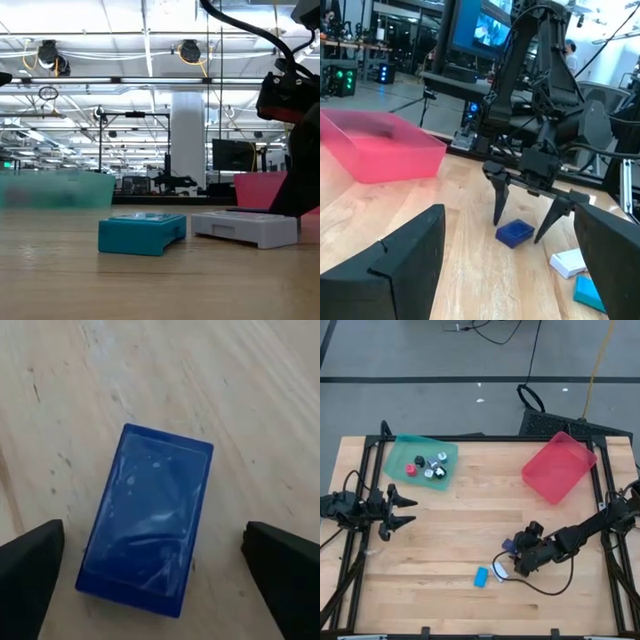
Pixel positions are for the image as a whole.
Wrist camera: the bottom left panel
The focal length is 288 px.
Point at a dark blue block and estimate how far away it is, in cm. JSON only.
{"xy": [149, 529], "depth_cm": 9.4}
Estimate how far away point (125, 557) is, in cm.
9.1
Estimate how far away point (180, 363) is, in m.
0.134
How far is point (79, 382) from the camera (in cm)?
13.2
